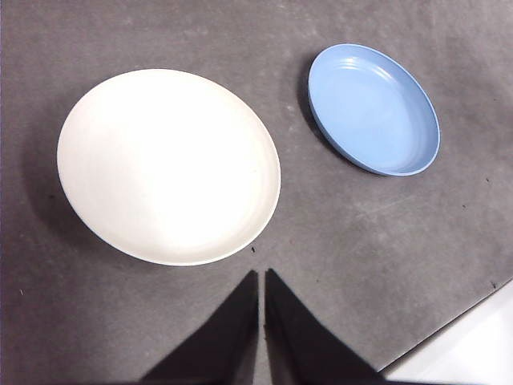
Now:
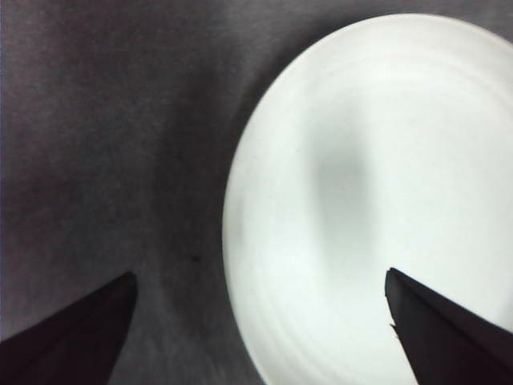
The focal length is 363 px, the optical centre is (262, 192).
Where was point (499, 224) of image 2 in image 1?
[232, 160]
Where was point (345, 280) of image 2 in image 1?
[146, 196]
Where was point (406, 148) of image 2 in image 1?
[170, 130]
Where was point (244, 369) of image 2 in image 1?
[91, 250]
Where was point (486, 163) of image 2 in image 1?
[218, 132]
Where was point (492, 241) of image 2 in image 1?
[229, 168]
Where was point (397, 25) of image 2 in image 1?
[144, 71]
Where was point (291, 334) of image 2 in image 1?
[113, 221]
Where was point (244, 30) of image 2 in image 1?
[65, 85]
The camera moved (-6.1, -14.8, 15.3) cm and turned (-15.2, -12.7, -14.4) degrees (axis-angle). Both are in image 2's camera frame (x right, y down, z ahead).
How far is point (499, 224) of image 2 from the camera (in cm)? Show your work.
Match in image 1: (232, 160)
Lens distortion: small
Without the rotation = (232, 160) rotated by (15.2, 12.7, 14.4) degrees = (336, 61)
Shift in x = 336 − 499 = -163 px
Pixels from centre = 336 − 262 = 74 px
Depth = (focal length × move right − pixels from centre × move ahead) ÷ shift = (363 × (-6.1) − 74 × 15.3) ÷ (-163) = (-2214.3 − 1132.2) ÷ (-163) = -3346.5 ÷ (-163) = 20.5 cm
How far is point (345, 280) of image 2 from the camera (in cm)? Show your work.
Match in image 1: (146, 196)
Lens distortion: small
Without the rotation = (146, 196) rotated by (15.2, 12.7, 14.4) degrees = (242, 81)
Shift in y = 81 − 280 = -199 px
Pixels from centre = 81 − 192 = -111 px
Depth = (focal length × move down − pixels from centre × move ahead) ÷ shift = (363 × (-14.8) − (-111) × 15.3) ÷ (-199) = (-5372.4 − (-1698.3)) ÷ (-199) = -3674.1 ÷ (-199) = 18.5 cm
